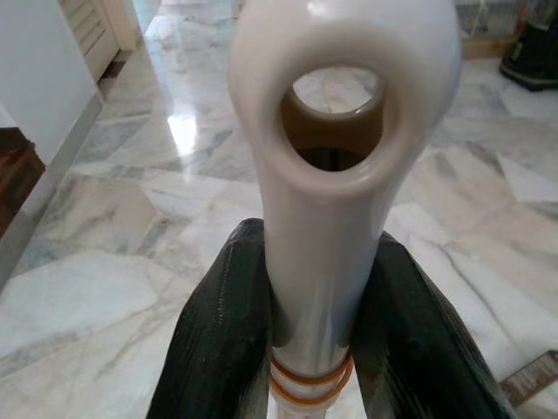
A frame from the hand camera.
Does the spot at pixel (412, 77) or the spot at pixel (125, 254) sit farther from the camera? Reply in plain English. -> I'd go with the spot at pixel (125, 254).
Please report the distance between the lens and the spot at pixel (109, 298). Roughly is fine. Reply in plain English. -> 91 centimeters.
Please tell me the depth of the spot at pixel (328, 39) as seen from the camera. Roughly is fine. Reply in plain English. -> Around 7 centimeters.
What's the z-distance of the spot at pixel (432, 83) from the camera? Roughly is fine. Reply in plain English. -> About 7 centimeters.
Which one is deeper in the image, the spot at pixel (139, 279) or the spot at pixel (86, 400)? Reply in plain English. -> The spot at pixel (139, 279).
